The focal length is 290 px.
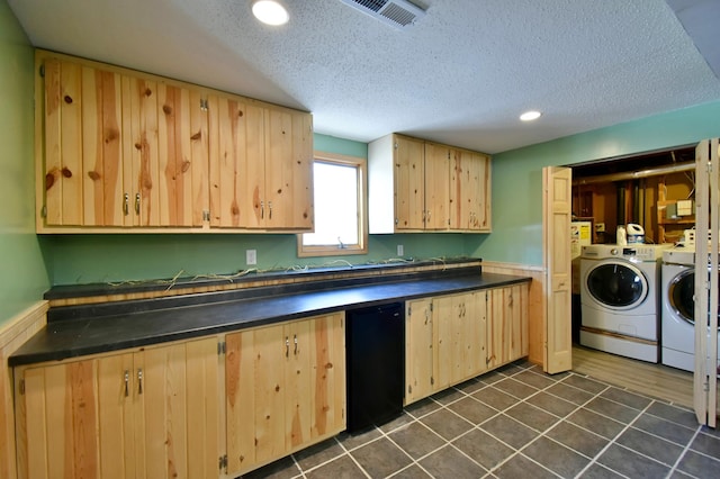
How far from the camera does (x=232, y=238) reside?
2.34 m

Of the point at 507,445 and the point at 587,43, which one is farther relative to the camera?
the point at 507,445

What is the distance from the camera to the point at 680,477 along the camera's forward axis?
1.65 m

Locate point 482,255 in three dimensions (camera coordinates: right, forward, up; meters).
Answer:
(1.56, 3.76, -0.21)

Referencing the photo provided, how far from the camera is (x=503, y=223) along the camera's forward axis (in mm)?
3539

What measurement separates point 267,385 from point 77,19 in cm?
201

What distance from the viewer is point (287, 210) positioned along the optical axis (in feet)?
7.33

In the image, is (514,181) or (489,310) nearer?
(489,310)

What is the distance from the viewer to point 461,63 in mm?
1685

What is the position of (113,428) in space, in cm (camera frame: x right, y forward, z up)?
(-111, 133, -85)

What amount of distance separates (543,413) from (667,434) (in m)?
0.73

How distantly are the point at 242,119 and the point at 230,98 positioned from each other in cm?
15

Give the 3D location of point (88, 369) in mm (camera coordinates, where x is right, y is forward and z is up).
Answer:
(-1181, 1282, -565)

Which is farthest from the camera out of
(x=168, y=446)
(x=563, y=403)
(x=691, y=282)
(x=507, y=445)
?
(x=691, y=282)

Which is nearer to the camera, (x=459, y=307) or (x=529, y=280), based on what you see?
(x=459, y=307)

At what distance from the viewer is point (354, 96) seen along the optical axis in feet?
6.81

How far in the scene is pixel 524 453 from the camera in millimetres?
1847

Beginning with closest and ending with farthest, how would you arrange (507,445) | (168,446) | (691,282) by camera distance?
(168,446), (507,445), (691,282)

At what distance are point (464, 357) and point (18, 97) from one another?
129 inches

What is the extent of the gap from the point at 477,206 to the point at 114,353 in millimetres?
3441

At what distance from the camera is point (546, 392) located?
2.56 meters

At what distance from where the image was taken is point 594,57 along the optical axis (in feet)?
5.37

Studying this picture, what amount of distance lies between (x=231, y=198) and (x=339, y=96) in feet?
3.39
